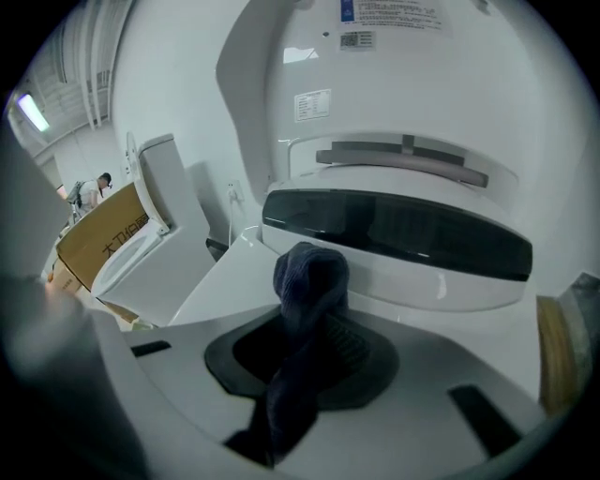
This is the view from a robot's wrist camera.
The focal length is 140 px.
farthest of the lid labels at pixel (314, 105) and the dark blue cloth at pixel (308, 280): lid labels
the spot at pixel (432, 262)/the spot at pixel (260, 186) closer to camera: spot at pixel (432, 262)
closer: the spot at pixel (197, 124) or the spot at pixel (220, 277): spot at pixel (220, 277)
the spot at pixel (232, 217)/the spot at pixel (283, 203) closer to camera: spot at pixel (283, 203)
